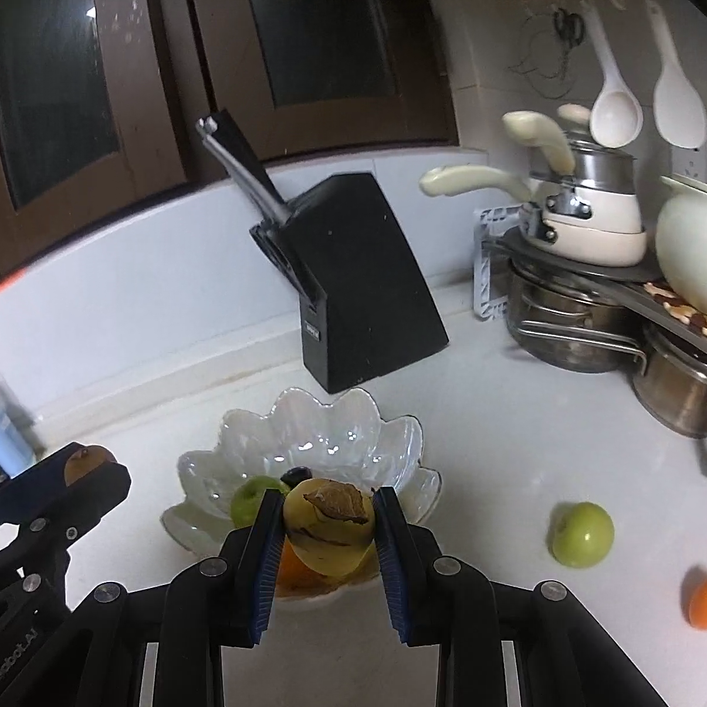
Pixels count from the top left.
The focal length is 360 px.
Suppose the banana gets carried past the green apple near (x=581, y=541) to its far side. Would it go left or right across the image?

Right.

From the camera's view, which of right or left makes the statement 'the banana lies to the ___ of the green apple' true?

Left.

